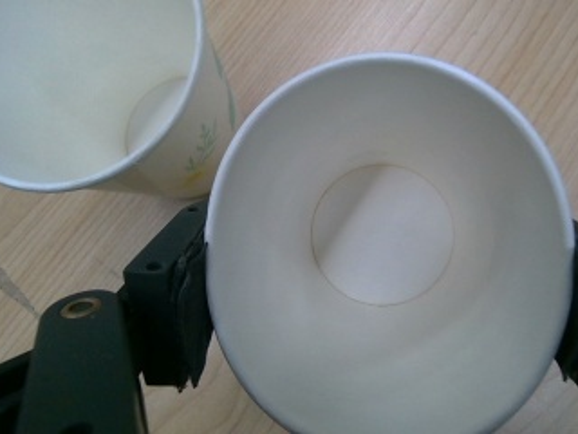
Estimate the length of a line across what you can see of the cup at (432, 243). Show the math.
Physical size ≈ 7.2 cm
Opposite edges: (208, 243), (573, 243)
Size in the image = 573 - 208 = 365 px
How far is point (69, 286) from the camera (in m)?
0.17
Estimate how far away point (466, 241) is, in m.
0.12
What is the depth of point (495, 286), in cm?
9.3
